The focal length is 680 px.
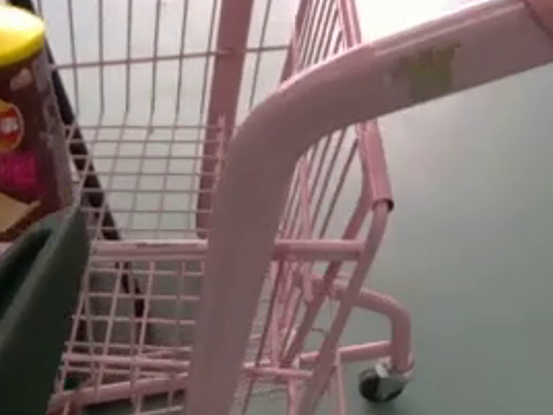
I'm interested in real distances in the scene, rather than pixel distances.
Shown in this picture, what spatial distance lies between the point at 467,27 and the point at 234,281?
5.53 inches

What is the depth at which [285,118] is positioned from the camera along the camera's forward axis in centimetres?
23.4

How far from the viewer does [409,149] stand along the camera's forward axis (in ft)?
5.01

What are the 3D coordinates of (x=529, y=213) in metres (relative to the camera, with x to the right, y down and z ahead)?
(0.510, 0.014, 1.362)

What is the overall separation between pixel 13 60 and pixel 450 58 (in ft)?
0.85

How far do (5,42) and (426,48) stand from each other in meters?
0.26

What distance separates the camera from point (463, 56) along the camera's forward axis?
22.2cm

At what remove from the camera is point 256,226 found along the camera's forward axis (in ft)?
0.88

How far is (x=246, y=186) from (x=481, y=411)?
935 millimetres

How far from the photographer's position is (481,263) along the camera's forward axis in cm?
128.0

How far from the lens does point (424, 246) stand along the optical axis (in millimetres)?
1316

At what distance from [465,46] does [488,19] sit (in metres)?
0.01

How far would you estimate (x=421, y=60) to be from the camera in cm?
22.2

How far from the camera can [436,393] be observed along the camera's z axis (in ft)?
3.56

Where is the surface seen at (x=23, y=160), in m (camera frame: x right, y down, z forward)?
(-0.154, -0.028, 0.420)

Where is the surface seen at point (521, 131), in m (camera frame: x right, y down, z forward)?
(0.559, -0.172, 1.555)

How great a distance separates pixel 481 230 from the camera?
1337 millimetres
